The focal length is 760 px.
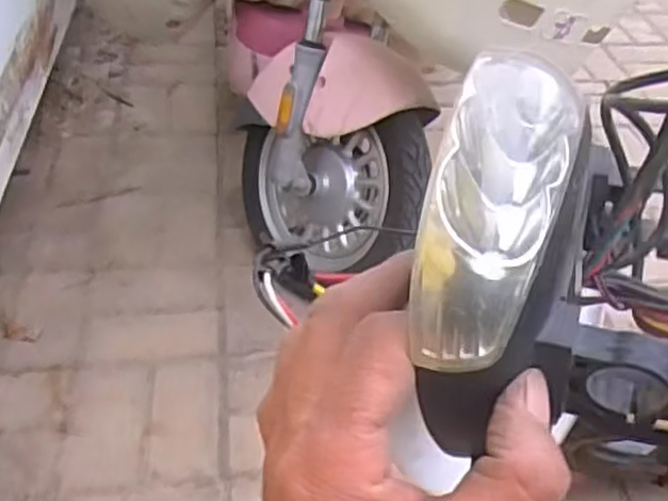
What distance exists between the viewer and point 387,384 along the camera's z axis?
7.89 inches

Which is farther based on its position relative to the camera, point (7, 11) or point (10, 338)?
point (10, 338)

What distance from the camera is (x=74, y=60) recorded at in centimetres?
182.5

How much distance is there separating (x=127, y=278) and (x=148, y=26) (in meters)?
0.443

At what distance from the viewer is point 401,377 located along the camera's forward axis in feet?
0.664

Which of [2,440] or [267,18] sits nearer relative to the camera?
[2,440]

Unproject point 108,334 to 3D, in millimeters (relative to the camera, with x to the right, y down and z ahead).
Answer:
(-327, 121, 1116)

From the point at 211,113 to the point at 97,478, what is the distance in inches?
35.97

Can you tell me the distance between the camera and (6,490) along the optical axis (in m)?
0.959

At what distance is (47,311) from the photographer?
1.182 meters

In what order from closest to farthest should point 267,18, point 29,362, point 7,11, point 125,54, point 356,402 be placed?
point 356,402 → point 7,11 → point 29,362 → point 267,18 → point 125,54

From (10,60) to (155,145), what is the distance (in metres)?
0.564

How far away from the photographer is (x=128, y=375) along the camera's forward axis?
106.9 centimetres

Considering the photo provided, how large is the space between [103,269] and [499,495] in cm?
113.6

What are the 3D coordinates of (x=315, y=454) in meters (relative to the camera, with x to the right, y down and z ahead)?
(-0.005, 0.052, 0.195)

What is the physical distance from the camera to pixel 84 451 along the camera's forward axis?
1001 mm

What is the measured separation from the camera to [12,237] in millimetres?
1335

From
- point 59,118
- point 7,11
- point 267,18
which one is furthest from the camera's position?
point 59,118

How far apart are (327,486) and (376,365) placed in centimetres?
3.3

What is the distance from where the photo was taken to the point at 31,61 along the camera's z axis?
3.638 feet

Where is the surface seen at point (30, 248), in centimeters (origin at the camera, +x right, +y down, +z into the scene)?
(-51.2, -0.3, 130.9)

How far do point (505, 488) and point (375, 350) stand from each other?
4.9 centimetres

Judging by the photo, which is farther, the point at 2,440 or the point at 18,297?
the point at 18,297
